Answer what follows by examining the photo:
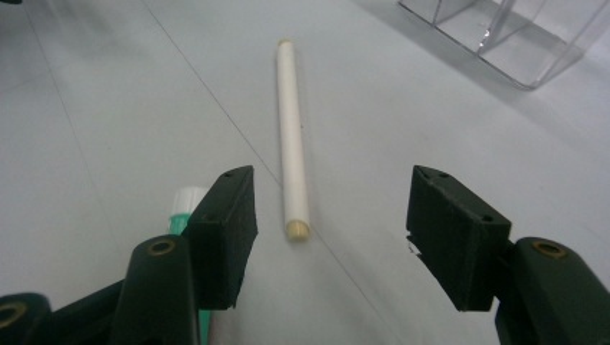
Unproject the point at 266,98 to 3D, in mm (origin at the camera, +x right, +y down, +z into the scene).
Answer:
(-26, -50, 213)

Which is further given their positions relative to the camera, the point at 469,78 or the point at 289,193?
the point at 469,78

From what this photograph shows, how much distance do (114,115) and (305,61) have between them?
5.50 inches

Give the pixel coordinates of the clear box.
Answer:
[505,32]

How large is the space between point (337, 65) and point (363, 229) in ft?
0.400

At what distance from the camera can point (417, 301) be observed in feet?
0.475

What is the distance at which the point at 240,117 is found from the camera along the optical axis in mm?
207

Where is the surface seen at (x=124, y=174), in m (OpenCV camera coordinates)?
(-0.111, 0.002, 0.191)

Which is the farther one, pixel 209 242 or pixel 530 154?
pixel 530 154

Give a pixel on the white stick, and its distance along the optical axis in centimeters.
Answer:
[292,144], 18.0 centimeters

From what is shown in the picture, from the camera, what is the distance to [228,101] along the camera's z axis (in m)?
0.214

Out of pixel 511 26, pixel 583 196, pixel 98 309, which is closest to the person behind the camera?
pixel 98 309

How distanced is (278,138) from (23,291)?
157 millimetres

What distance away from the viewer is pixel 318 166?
0.184m

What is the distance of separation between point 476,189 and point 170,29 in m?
0.258

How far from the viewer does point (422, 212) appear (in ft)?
0.298

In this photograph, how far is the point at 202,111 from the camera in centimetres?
21.2

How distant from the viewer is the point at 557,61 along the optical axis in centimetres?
18.2

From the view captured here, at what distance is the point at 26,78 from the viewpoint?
24.2 centimetres
